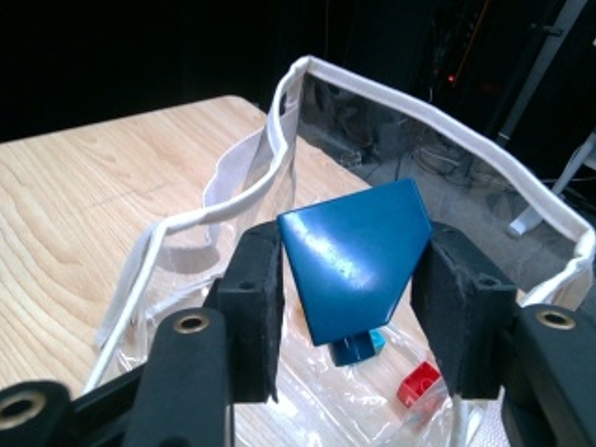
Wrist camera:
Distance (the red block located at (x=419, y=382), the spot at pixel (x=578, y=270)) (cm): 17.8
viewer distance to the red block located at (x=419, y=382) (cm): 30.5
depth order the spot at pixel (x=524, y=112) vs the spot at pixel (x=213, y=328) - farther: spot at pixel (x=524, y=112)
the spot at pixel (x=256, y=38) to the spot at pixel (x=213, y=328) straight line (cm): 140.7
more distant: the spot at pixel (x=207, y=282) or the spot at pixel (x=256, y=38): spot at pixel (x=256, y=38)
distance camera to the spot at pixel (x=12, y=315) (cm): 32.2
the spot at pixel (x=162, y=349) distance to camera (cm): 6.1
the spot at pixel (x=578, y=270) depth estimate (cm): 16.1
